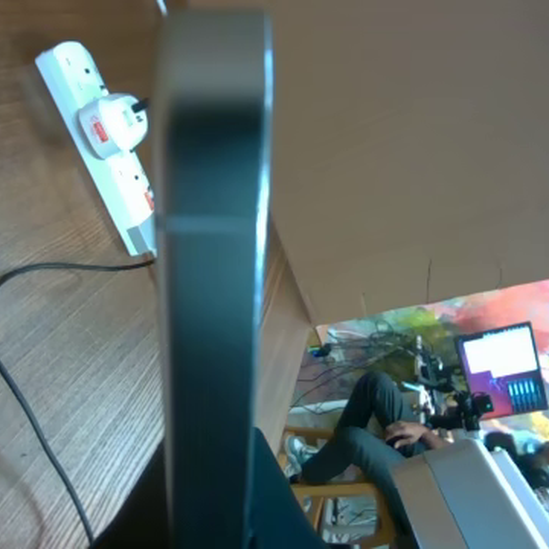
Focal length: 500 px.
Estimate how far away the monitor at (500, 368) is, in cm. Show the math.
True span ≈ 41.3 cm
Endpoints: (492, 330), (510, 414)
Span in pixels = √((510 − 492)² + (414 − 330)²) = 86 px
Depth = focal length × true span / span in pixels = 500 × 41.3 / 86 = 240.1 cm
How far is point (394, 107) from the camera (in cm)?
72.0
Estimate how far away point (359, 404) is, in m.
1.871
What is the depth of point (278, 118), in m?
0.778
